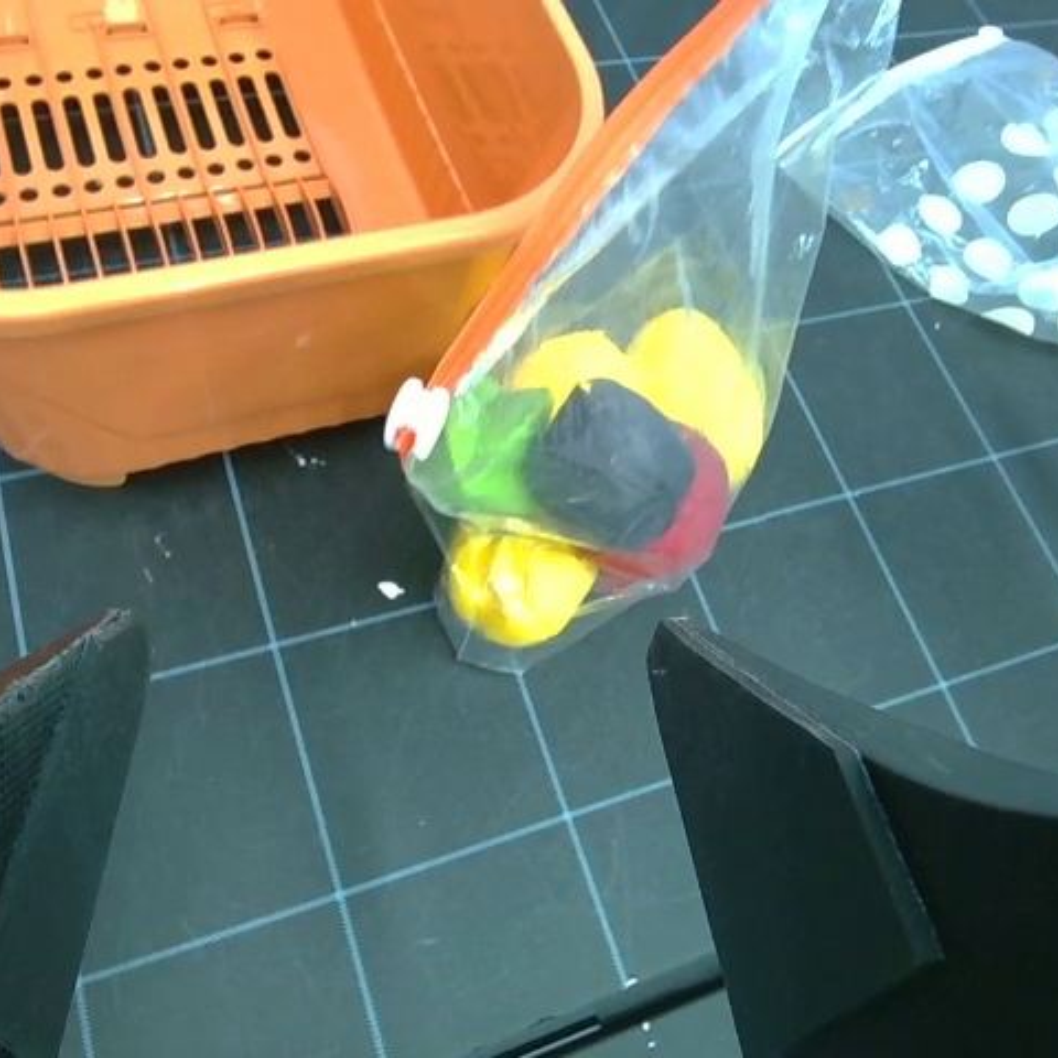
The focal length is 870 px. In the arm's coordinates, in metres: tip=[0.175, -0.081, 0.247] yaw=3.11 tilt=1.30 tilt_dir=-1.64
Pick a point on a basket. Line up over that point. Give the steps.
Basket: pixel (179, 230)
Going straight down, the gripper lands at: (319, 802)
Offset right in the image ≈ -0.086 m
Offset up in the image ≈ 0.275 m
Image right, in the arm's axes = (cos(yaw), sin(yaw)) = (cos(3.11), sin(3.11)) = (-1.000, 0.032)
Image up, in the arm's axes = (-sin(yaw), cos(yaw)) = (-0.032, -1.000)
Move = offset right × image right + offset up × image up = -0.086 × (-1.000, 0.032) + 0.275 × (-0.032, -1.000) = (0.077, -0.278) m
New position = tip + move = (0.175, -0.081) + (0.077, -0.278) = (0.252, -0.359) m
Length of the move = √(0.077² + (-0.278)²) = 0.288 m
Lined up before the move (within 0.02 m)? 0.288 ≥ 0.02, so no
